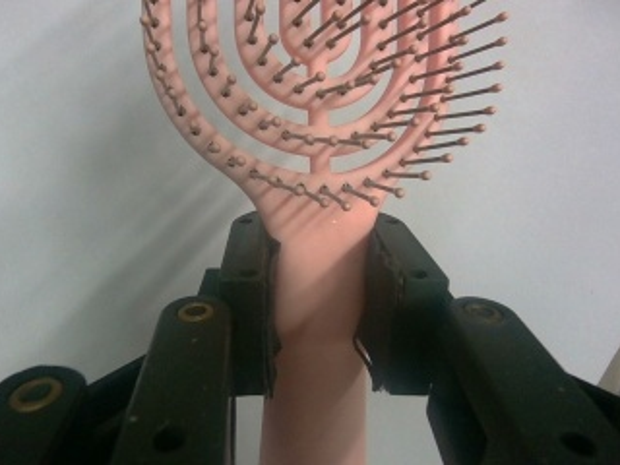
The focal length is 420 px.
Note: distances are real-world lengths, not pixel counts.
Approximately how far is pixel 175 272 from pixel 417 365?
120mm

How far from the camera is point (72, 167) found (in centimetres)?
17.2

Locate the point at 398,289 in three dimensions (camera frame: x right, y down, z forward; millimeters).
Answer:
(16, 10, 78)

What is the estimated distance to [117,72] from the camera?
0.184 metres

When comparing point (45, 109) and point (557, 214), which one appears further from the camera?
point (557, 214)

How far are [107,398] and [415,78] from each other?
79 mm

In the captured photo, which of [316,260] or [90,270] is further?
[90,270]

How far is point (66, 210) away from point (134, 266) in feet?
0.122

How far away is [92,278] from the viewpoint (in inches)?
6.52

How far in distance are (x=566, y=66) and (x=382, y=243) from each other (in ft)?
0.689

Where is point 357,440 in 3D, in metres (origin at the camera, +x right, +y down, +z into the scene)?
(0.011, 0.048, 0.098)

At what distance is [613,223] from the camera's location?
0.734 ft

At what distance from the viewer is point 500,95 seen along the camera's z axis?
0.735ft

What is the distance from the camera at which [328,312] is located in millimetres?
93

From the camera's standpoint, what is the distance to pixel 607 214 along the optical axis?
8.83 inches

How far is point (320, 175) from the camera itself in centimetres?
8.7

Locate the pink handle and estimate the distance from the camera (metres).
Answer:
(320,291), 0.093 metres

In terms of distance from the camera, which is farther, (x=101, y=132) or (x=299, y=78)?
(x=101, y=132)
